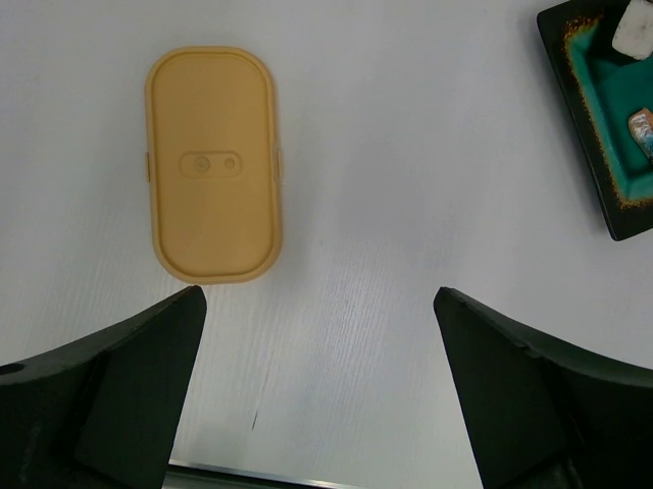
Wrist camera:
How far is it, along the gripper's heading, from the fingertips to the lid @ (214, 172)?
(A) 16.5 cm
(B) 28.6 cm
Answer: A
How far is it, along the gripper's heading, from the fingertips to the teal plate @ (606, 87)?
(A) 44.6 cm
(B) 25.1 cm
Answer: B
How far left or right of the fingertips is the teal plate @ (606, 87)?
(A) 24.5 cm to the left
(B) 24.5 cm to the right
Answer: B
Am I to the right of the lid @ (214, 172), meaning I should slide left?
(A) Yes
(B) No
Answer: A
